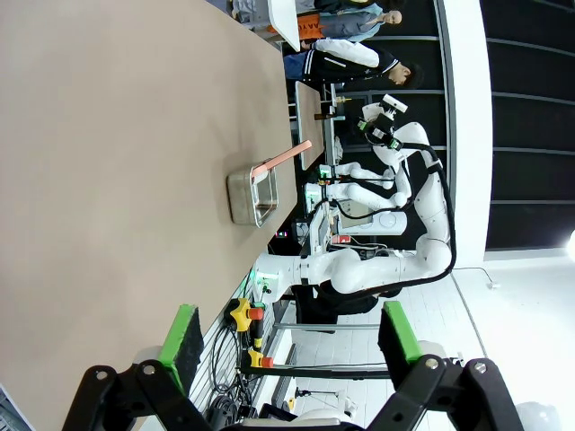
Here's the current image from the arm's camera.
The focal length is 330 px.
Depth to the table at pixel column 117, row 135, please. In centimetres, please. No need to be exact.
33 centimetres, roughly.
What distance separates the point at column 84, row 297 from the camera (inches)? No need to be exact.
About 11 inches.
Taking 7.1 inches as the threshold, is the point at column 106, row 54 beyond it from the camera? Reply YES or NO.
YES
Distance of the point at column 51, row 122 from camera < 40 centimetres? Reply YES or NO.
YES
